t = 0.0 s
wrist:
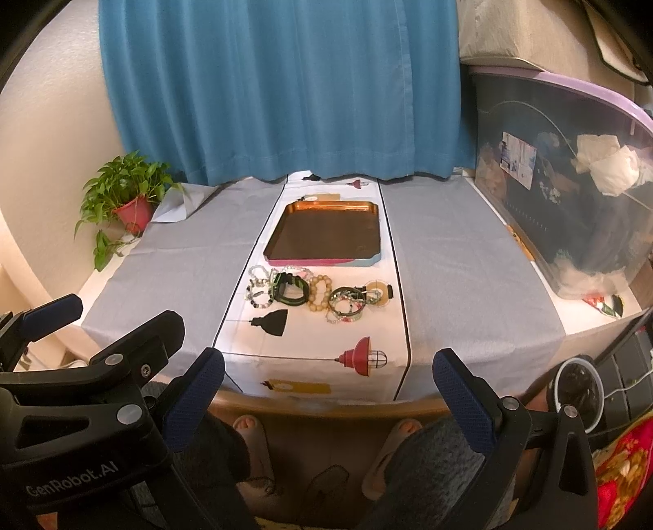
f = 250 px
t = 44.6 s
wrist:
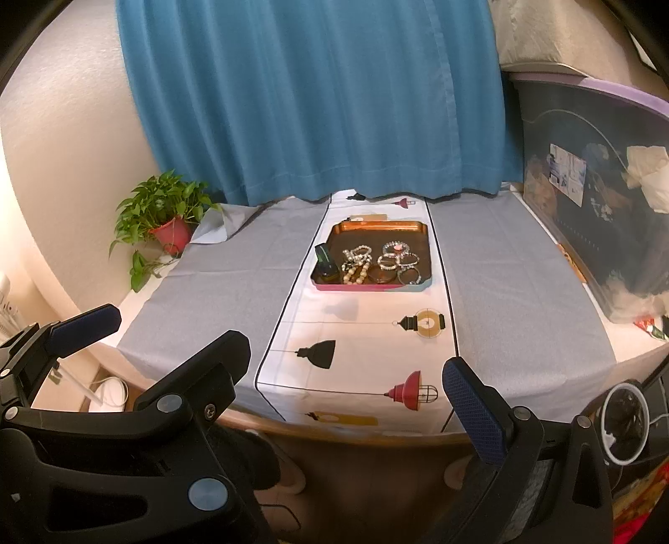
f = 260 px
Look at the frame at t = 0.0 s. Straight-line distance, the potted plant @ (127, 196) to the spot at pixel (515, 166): 118.8cm.
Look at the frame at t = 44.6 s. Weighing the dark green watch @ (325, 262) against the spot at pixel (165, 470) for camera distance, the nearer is the spot at pixel (165, 470).
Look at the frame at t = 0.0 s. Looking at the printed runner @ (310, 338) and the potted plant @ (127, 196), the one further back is the potted plant.
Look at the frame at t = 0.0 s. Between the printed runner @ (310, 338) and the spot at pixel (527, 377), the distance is 46.6cm.
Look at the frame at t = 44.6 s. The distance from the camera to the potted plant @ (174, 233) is 74.5cm.
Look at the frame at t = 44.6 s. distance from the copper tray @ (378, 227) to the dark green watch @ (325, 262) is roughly 22.2cm
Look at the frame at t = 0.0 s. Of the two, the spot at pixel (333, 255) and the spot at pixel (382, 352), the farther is the spot at pixel (333, 255).
